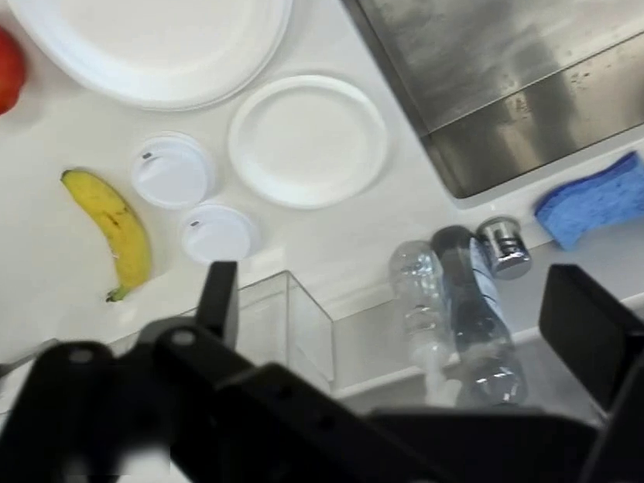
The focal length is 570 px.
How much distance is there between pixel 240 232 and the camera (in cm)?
60.3

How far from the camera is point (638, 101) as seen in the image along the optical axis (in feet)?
4.074

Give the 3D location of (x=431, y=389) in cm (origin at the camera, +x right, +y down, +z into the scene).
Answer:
(10.1, 13.8, 53.9)

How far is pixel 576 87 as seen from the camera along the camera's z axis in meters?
1.214

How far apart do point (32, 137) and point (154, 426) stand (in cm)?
49.5

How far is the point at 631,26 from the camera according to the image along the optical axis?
113.7 cm

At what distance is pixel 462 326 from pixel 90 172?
1.286 ft

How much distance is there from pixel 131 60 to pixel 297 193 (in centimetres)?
20.2

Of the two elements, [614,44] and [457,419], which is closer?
[457,419]

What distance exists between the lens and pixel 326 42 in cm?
47.4

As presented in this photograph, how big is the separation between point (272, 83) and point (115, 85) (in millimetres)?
136

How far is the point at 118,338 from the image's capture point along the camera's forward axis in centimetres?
73.3

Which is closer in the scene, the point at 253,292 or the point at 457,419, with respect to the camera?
the point at 457,419

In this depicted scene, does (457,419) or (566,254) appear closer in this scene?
(457,419)

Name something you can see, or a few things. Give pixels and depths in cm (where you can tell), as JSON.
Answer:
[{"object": "smaller white plate", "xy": [309, 141], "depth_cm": 53.7}, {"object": "yellow banana", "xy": [114, 231], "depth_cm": 57.5}, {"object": "large round white plate", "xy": [144, 20], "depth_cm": 45.2}, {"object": "clear napkin box", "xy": [280, 322]}]

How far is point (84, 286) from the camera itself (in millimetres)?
664

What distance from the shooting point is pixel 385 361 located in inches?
25.39

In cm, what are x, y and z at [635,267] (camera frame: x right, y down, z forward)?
(30.8, 2.5, 58.4)
